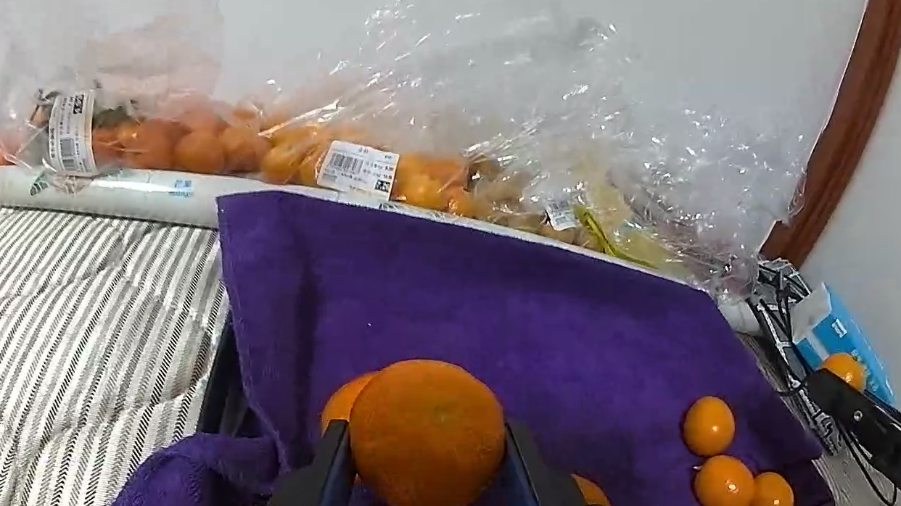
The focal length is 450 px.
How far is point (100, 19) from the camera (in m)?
0.152
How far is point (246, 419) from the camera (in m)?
0.144
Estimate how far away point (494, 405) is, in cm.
11.3
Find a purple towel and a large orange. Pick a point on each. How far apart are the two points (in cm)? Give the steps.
Purple towel: pixel (597, 354), depth ≈ 26.2 cm
Large orange: pixel (427, 438), depth ≈ 9.9 cm
Offset in the image plane ≈ 10.5 cm
Depth offset = 26.2 - 9.9 = 16.3 cm
Total distance = √(offset in the image plane² + depth offset²) = √(10.5² + 16.3²) = 19.4 cm
